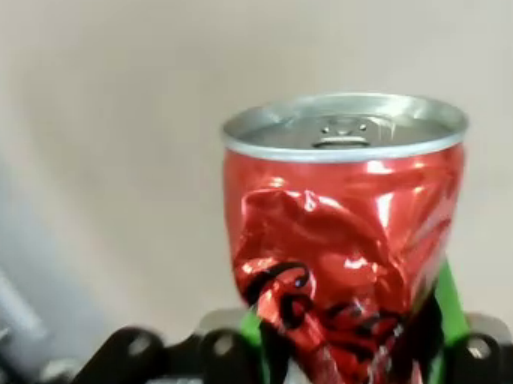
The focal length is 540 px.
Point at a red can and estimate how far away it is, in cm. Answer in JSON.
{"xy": [341, 183], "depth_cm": 11.0}
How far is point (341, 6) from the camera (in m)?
0.203
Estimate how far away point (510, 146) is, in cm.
23.3
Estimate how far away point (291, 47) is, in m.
0.208
